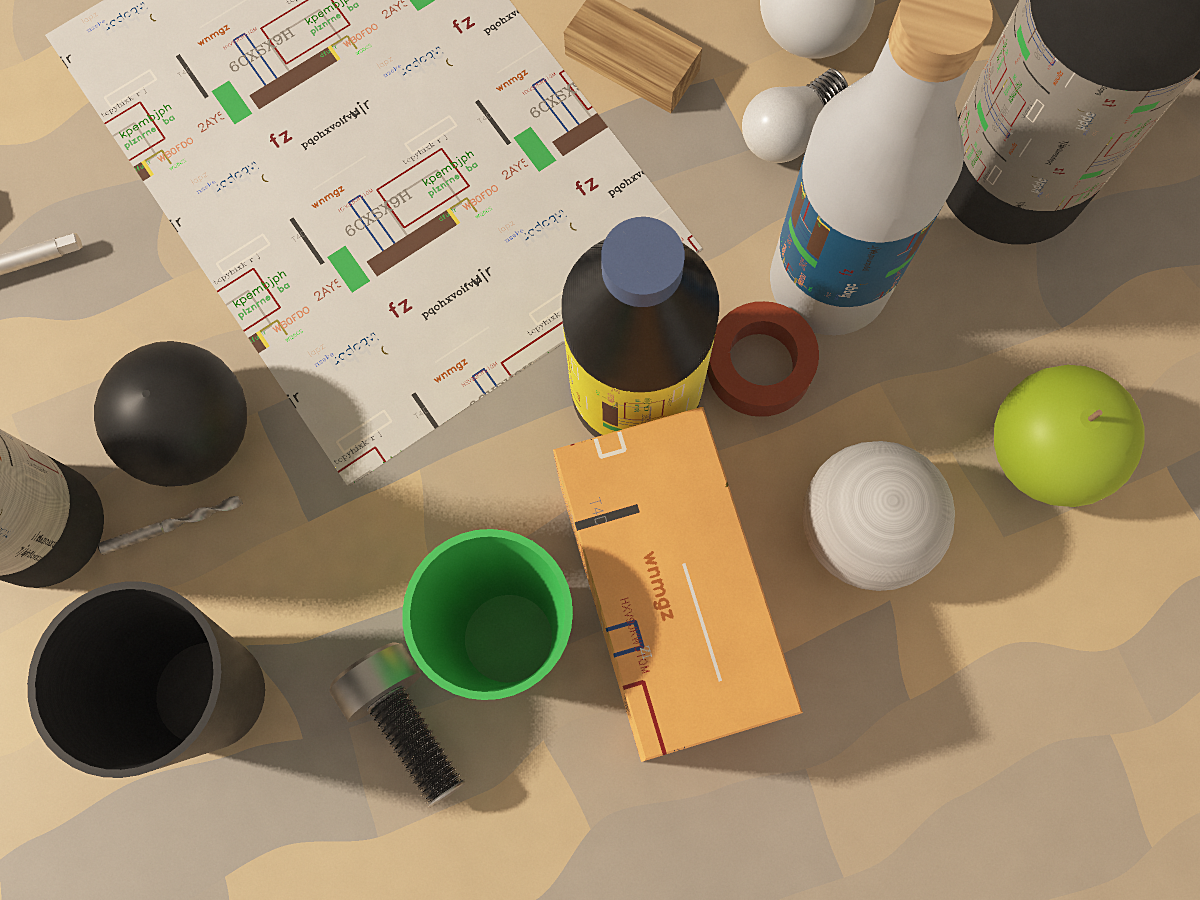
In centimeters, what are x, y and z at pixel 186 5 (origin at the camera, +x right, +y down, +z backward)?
(-21.8, -23.4, -68.1)

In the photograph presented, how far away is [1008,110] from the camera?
55.1 cm

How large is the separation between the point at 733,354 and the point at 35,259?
34.6cm

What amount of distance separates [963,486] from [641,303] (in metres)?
0.23

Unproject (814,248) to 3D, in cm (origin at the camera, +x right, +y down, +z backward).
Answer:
(9.1, -8.6, -55.0)

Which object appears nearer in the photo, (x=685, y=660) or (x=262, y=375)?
(x=685, y=660)

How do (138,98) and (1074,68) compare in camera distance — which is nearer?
(1074,68)

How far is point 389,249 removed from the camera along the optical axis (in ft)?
2.12

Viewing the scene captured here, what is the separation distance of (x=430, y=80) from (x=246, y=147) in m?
0.10

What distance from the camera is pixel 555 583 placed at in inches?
20.17

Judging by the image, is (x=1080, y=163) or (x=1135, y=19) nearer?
(x=1135, y=19)

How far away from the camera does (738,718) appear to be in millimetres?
515

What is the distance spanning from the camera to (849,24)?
628 millimetres

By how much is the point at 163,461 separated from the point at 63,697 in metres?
0.11

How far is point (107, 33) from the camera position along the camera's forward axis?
67.7 centimetres

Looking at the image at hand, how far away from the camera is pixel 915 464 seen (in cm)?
55.6

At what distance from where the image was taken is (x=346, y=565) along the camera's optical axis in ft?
2.00

